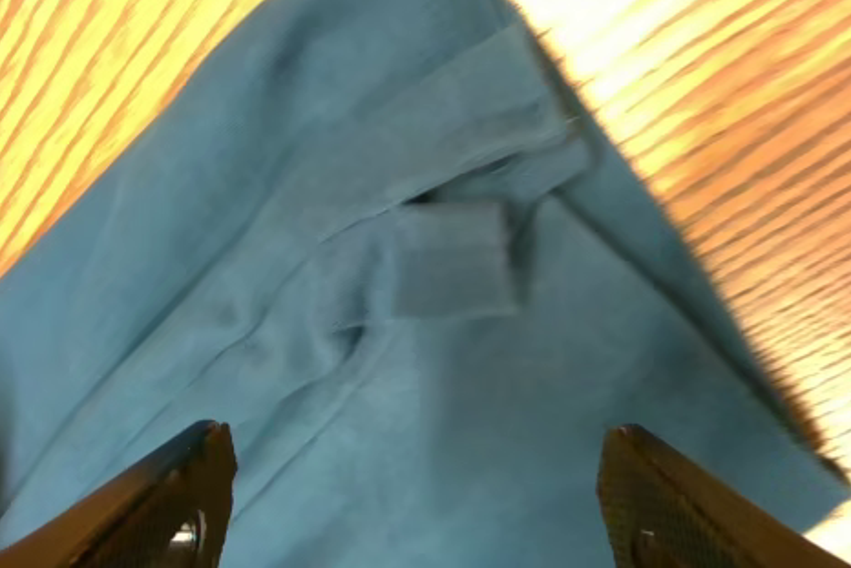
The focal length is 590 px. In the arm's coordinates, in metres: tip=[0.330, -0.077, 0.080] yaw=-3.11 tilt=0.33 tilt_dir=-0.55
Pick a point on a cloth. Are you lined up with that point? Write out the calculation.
Cloth: pixel (369, 269)
Spot straight below the gripper: (491, 297)
Error right in the picture: about -0.035 m
Error up in the picture: about 0.005 m
Picture right, in the arm's axes = (cos(yaw), sin(yaw)) = (cos(-3.11), sin(-3.11)) = (-1.000, -0.032)
Picture up, in the arm's axes = (-sin(yaw), cos(yaw)) = (0.032, -1.000)
Move = error right * picture right + error up * picture up = -0.035 * (-1.000, -0.032) + 0.005 * (0.032, -1.000) = (0.035, -0.004) m
New position = tip + move = (0.330, -0.077) + (0.035, -0.004) = (0.365, -0.081) m
Distance to move = sqrt(0.035^2 + (-0.004)^2) = 0.035 m
Lined up (within 0.02 m)? 0.035 >= 0.02, so no
